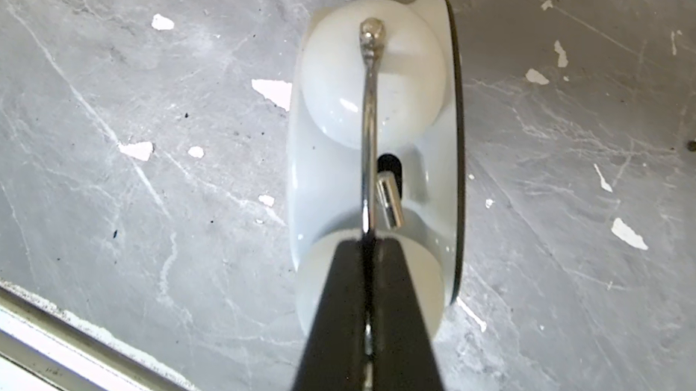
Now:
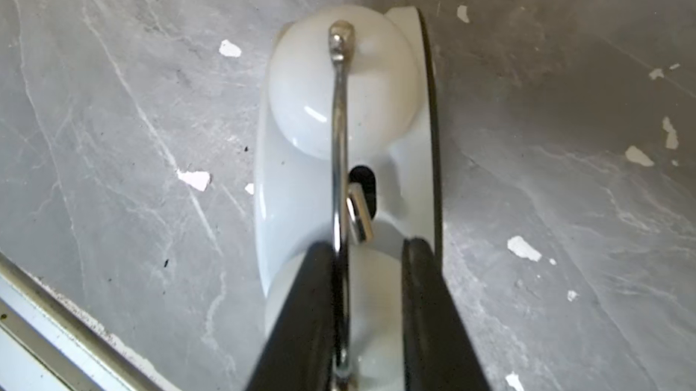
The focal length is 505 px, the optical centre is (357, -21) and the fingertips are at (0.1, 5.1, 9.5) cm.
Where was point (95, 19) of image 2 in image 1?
[20, 6]
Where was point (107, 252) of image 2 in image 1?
[53, 233]
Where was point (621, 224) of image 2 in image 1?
[526, 137]
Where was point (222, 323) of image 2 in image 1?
[176, 281]
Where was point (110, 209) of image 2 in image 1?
[53, 191]
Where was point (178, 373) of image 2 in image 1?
[136, 335]
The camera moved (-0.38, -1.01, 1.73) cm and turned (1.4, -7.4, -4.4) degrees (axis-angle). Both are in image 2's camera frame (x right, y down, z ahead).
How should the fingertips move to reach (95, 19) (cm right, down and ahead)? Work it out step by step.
In image 1: (20, 6)
Lens distortion: small, but non-square pixels can throw off triangulation
Estimated depth ≈ 23.4 cm
Right of the camera ≈ -12.2 cm
Down from the camera ≈ 1.7 cm
Offset = (right, down, depth) - fingertips = (-12.2, 1.7, 23.4) - (0.1, 5.1, 9.5) = (-12.3, -3.4, 13.9) cm
Is that point where the fingertips would close? no
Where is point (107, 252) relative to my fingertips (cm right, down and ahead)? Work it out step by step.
In image 1: (53, 233)
Lens distortion: small
Without the rotation = (53, 233) rotated by (-1.4, 7.4, 4.4) degrees = (115, 210)
Disparity in y = 210 - 252 = -42 px
Pixels from centre = 210 - (-21) = 231 px
Depth = (focal length · move down - pixels from centre · move ahead) / disparity = (505 · (-1.01) - 231 · 1.73) / (-42) = (-510.05 - 399.63) / (-42) = -909.68 / (-42) = 21.7 cm
Right of the camera ≈ -10.8 cm
Down from the camera ≈ 11.0 cm
Offset = (right, down, depth) - fingertips = (-10.8, 11.0, 21.7) - (0.1, 5.1, 9.5) = (-10.9, 5.9, 12.2) cm
Is that point where the fingertips would close? no
